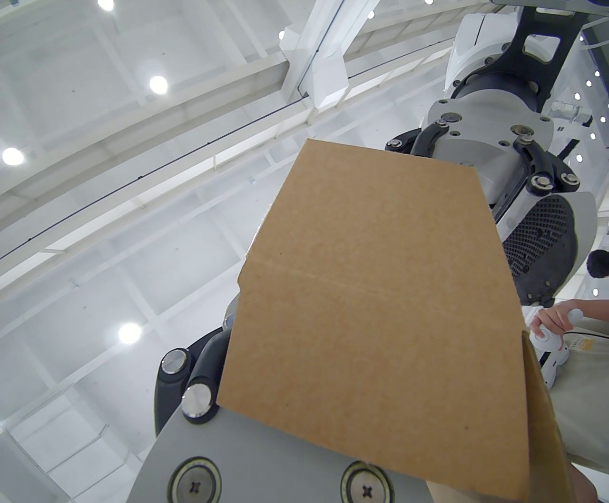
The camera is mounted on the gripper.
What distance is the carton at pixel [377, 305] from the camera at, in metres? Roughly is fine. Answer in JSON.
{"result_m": 0.06}
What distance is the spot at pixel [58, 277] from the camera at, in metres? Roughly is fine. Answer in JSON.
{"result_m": 3.09}
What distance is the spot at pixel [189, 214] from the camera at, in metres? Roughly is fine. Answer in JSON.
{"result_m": 3.56}
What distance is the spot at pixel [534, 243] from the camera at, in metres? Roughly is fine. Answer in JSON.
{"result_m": 0.12}
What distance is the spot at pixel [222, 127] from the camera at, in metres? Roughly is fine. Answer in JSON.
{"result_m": 3.49}
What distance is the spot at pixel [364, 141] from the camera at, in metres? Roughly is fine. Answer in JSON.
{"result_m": 3.96}
